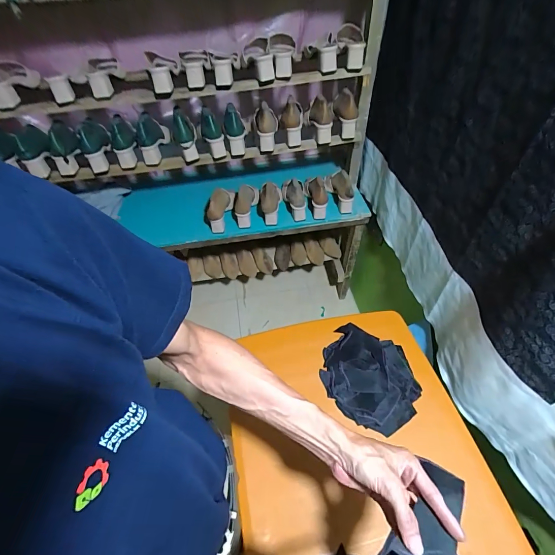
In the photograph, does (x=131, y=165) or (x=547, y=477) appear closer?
(x=547, y=477)

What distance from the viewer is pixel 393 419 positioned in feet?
2.234

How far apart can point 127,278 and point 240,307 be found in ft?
5.130

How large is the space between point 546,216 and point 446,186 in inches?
14.31

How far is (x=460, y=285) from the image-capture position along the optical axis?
777mm

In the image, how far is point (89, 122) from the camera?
1.025m

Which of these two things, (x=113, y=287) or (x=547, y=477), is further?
(x=547, y=477)

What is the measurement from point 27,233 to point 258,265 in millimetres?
1434

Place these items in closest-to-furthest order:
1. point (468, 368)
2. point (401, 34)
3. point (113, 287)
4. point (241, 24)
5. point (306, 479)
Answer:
point (113, 287) < point (306, 479) < point (468, 368) < point (401, 34) < point (241, 24)

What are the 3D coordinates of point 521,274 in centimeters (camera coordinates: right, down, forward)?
(43.7, -0.4, 56.8)

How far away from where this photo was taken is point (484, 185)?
0.716m

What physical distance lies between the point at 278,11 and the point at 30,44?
2.638 ft

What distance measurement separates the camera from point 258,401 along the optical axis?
1.377 feet

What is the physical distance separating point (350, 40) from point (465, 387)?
3.581 feet

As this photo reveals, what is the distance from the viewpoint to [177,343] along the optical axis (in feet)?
1.227

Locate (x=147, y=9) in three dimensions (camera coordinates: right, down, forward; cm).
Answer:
(-32.8, -67.1, 80.6)

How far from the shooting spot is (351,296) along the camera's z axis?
172.8cm

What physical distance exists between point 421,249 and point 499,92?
1.410 ft

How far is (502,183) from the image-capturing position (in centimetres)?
63.6

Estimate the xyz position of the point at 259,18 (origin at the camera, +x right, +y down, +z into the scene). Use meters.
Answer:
(-0.060, -0.867, 1.075)

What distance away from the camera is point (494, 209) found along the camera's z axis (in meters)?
0.648

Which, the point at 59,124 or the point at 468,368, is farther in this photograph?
the point at 59,124

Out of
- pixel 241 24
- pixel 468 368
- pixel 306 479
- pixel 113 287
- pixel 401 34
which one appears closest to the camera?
pixel 113 287
